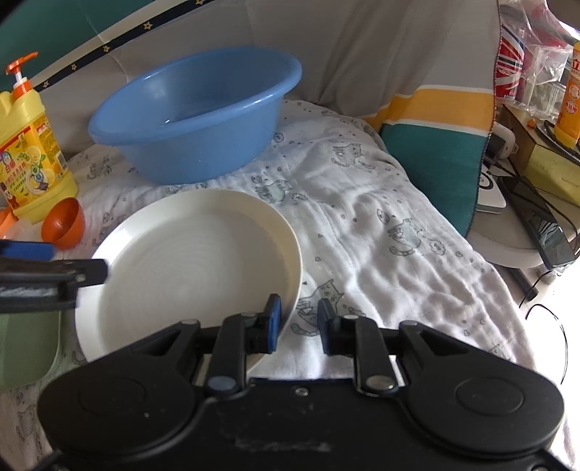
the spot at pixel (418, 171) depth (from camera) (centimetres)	32.0
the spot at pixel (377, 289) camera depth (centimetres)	17.9
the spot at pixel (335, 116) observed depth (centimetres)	38.0
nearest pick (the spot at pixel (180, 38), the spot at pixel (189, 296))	spot at pixel (189, 296)
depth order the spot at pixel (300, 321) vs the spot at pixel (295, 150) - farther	spot at pixel (295, 150)
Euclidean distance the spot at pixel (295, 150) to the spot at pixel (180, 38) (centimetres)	28.5
